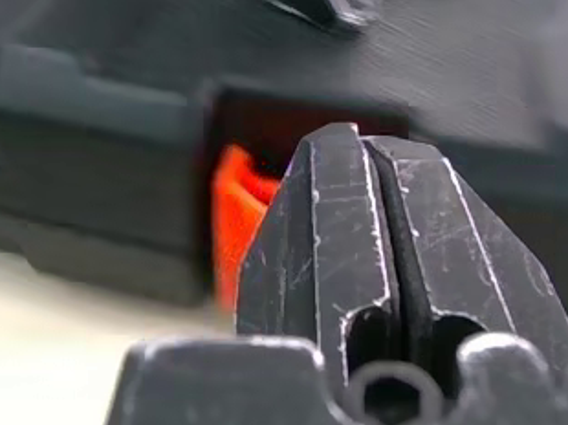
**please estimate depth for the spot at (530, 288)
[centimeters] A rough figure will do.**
Somewhere near 7 cm.

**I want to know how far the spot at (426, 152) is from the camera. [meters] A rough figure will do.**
That's 0.09 m.

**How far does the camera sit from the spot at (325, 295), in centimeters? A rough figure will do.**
Close to 6 cm.

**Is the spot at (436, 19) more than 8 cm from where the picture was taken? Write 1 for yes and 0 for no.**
1

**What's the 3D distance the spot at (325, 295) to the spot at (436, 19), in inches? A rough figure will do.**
Around 4 in.

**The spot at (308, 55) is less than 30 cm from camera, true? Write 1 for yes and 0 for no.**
1

